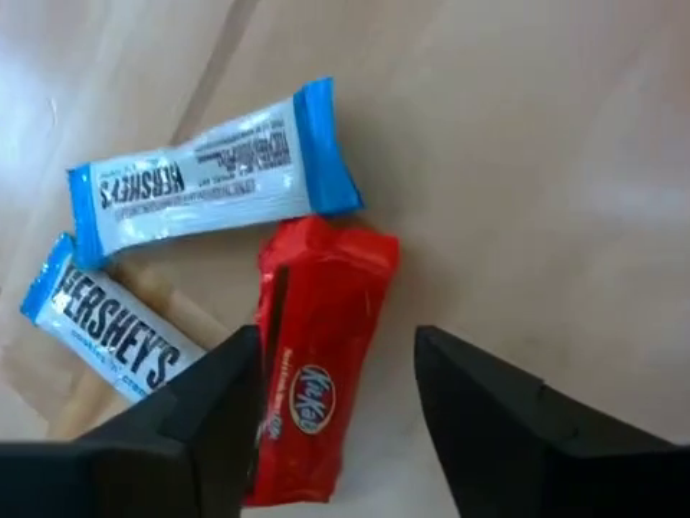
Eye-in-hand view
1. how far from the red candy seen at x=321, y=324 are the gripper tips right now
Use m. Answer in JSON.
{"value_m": 0.008}
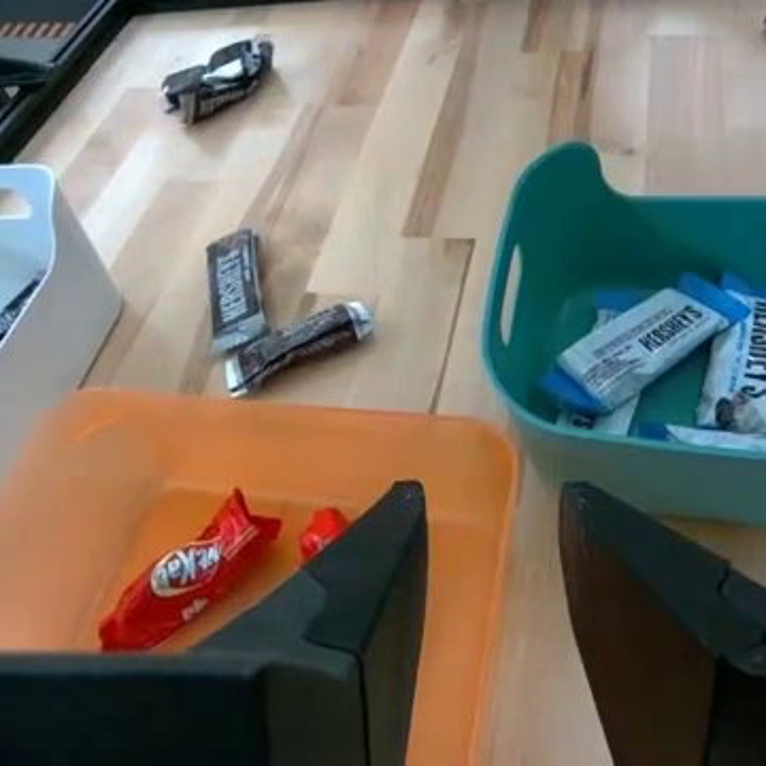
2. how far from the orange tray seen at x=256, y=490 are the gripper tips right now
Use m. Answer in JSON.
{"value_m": 0.193}
